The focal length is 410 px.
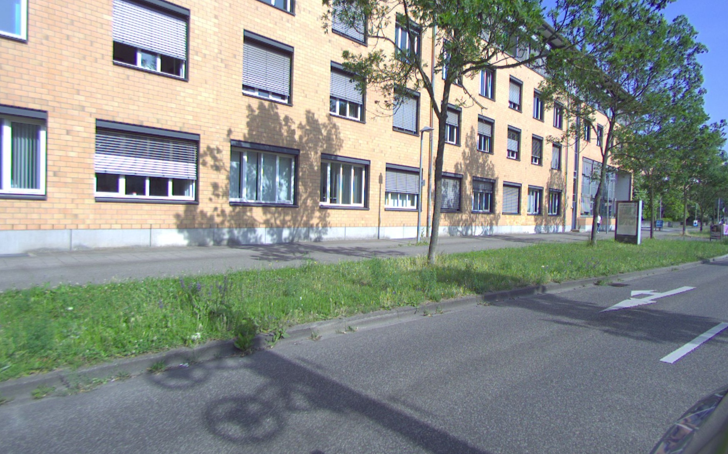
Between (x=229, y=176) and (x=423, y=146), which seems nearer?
(x=229, y=176)

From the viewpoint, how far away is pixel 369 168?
17851mm

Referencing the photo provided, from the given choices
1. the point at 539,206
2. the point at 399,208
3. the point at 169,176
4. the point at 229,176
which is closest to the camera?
the point at 169,176

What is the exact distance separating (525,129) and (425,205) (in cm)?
1196

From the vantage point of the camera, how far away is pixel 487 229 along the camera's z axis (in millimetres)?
25175

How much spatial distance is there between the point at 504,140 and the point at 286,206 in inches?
664

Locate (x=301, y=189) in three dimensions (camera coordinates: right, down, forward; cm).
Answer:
(-230, -132, 1526)

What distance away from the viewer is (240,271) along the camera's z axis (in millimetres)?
7598

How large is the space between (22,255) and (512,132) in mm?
26402

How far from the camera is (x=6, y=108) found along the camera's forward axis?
9.27 meters

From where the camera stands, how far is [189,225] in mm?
12377

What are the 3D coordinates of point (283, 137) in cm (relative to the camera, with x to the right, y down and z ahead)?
(-285, -306, 1454)

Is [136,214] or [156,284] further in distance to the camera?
[136,214]

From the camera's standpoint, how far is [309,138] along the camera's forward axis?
1539 cm

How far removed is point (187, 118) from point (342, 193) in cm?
714

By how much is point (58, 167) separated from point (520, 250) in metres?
13.8

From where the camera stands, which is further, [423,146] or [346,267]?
[423,146]

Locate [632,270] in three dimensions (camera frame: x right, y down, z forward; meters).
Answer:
(7.36, 1.16, 11.57)

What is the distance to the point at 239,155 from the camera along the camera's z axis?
554 inches

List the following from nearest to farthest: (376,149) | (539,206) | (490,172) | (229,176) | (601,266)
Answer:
(601,266)
(229,176)
(376,149)
(490,172)
(539,206)

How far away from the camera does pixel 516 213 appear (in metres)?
27.8

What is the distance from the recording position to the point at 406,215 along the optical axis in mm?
19646

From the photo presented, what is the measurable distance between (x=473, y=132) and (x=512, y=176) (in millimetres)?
5368
